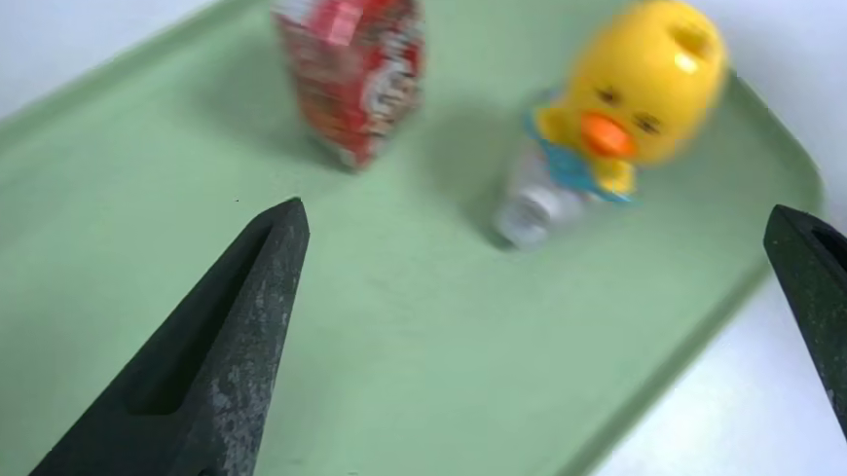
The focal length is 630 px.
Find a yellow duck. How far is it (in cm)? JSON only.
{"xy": [624, 120], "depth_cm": 21.5}
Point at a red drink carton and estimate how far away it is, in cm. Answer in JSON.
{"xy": [347, 13], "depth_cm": 20.9}
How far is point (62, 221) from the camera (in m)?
0.258
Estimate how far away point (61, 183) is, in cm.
26.2
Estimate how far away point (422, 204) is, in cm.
29.5
